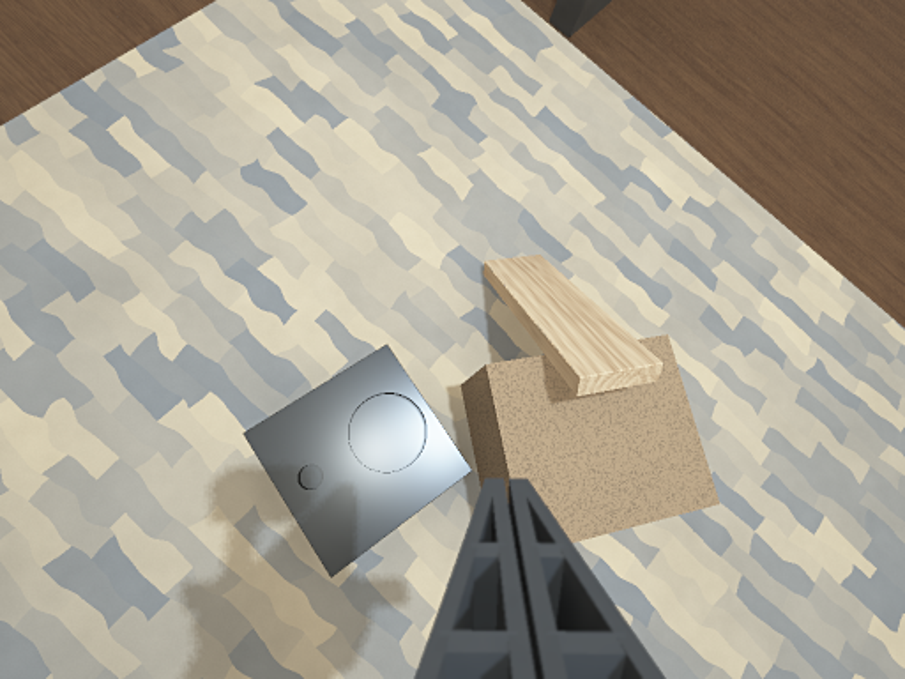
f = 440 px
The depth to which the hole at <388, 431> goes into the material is 0.007 m.
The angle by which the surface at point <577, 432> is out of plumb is 90°.
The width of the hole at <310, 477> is 0.015 m.
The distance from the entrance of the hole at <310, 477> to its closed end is 0.009 m.
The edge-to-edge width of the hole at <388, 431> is 0.051 m.
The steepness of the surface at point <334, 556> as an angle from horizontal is 0°.
